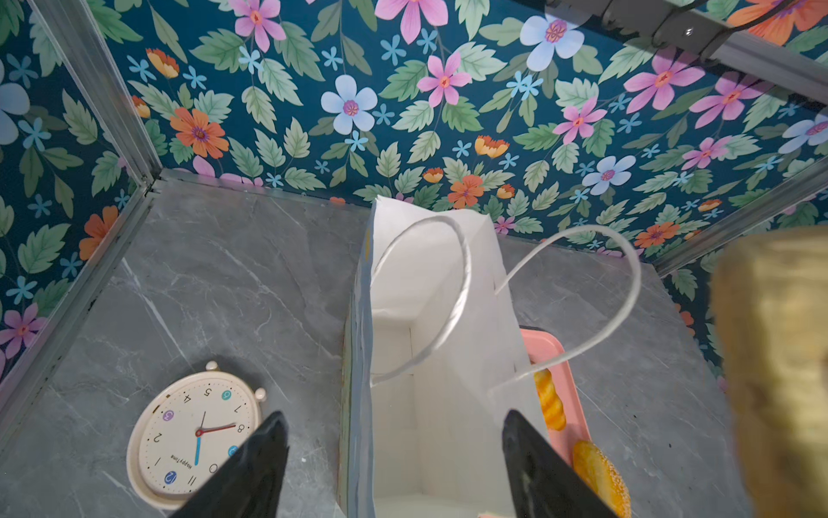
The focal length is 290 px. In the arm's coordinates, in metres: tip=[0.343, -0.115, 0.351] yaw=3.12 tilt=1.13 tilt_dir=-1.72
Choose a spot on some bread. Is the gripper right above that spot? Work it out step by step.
Bread: at (593, 466)
Where the gripper would land: (354, 458)
Gap right in the image ≈ 0.353 m
Gap up in the image ≈ 0.011 m, ignoring height (the point only appears below the landing spot because of the viewpoint)
Image right, in the arm's axes = (cos(yaw), sin(yaw)) = (cos(3.12), sin(3.12)) = (-1.000, 0.022)
Image up, in the arm's axes = (-sin(yaw), cos(yaw)) = (-0.022, -1.000)
Move = gap right · image right + gap up · image up = 0.353 · (-1.000, 0.022) + 0.011 · (-0.022, -1.000) = (-0.353, -0.003) m
New position = tip + move = (0.343, -0.115) + (-0.353, -0.003) = (-0.010, -0.118) m
Length of the move = √((-0.353)² + (-0.003)²) = 0.353 m
Lined up (within 0.02 m)? 0.353 ≥ 0.02, so no
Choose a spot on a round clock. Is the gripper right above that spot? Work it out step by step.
Round clock: at (199, 419)
Where the gripper would land: (354, 458)
Gap right in the image ≈ -0.147 m
Gap up in the image ≈ 0.053 m
Image right, in the arm's axes = (cos(yaw), sin(yaw)) = (cos(3.12), sin(3.12)) = (-1.000, 0.022)
Image up, in the arm's axes = (-sin(yaw), cos(yaw)) = (-0.022, -1.000)
Move = gap right · image right + gap up · image up = -0.147 · (-1.000, 0.022) + 0.053 · (-0.022, -1.000) = (0.146, -0.056) m
New position = tip + move = (0.343, -0.115) + (0.146, -0.056) = (0.489, -0.171) m
Length of the move = √(0.146² + (-0.056)²) = 0.156 m
Lined up (within 0.02 m)? 0.156 ≥ 0.02, so no
